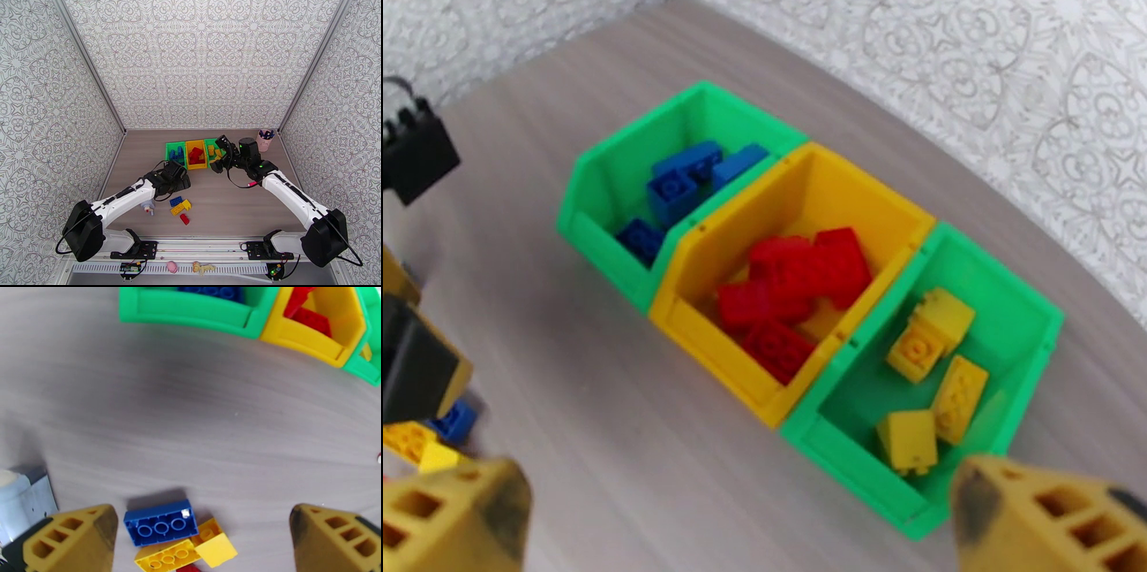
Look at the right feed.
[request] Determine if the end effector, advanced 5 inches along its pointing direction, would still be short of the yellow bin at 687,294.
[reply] Yep
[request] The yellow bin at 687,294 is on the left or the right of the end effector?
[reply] Left
